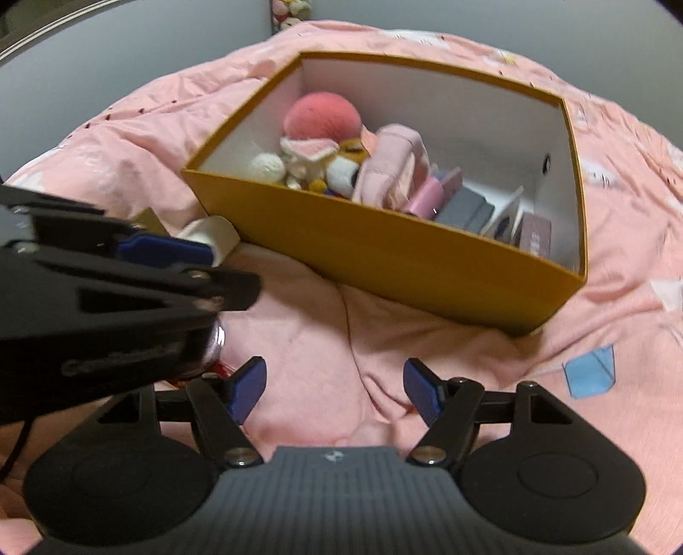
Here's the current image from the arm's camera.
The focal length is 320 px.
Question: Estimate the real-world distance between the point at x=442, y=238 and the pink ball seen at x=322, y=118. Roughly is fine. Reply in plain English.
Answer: Around 22 centimeters.

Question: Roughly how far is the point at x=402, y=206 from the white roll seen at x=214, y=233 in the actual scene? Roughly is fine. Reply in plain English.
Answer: Just about 16 centimeters.

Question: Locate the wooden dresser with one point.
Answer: I can't see the wooden dresser here.

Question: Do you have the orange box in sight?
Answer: yes

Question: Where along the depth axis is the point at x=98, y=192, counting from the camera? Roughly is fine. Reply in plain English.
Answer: It's about 22 centimeters away.

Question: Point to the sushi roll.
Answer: I'd need a view that shows the sushi roll, and this one doesn't.

